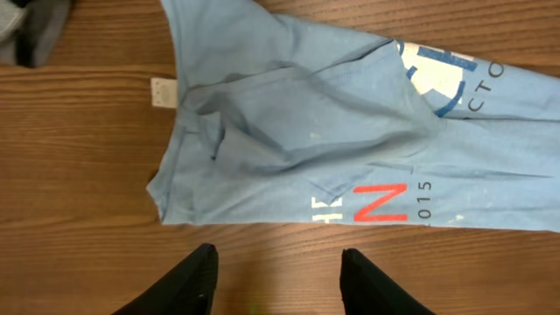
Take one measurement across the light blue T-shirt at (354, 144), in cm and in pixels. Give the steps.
Physical size ≈ 19.8 cm
Endpoints: (353, 223), (356, 32)
Apparent size = √((356 - 353)² + (223 - 32)²) = 191 px
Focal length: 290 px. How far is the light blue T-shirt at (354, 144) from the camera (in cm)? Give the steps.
Depth = focal length · physical size / apparent size = 290 · 19.8 / 191 = 30.1 cm
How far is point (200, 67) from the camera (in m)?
0.254
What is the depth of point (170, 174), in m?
0.296
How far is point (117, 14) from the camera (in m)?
0.236
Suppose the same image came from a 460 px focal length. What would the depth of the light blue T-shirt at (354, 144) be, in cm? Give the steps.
Depth = focal length · physical size / apparent size = 460 · 19.8 / 191 = 47.7 cm
